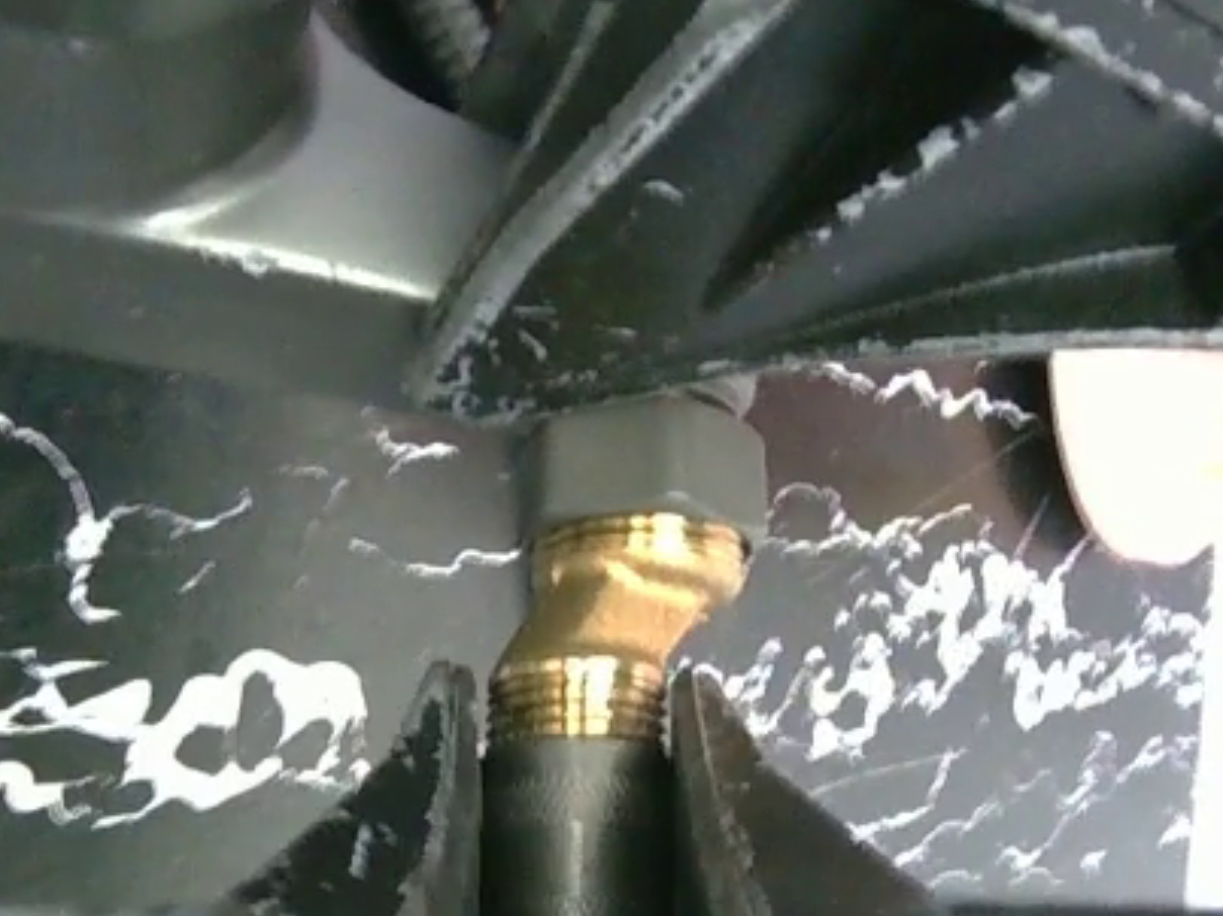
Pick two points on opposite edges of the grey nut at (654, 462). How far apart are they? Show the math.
Physical size: about 2.7 cm
Edge pixels: (538, 457), (765, 467)
Apparent size = sqrt((765 - 538)^2 + (467 - 457)^2) = 227 px
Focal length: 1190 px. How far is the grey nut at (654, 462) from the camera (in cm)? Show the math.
Distance = focal length * physical size / apparent size = 1190 * 2.7 / 227 = 14.2 cm
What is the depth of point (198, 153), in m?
0.111
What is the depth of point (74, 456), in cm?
18.0
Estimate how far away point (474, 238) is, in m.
0.123
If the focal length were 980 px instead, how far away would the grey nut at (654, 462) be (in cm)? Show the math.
Distance = focal length * physical size / apparent size = 980 * 2.7 / 227 = 11.7 cm
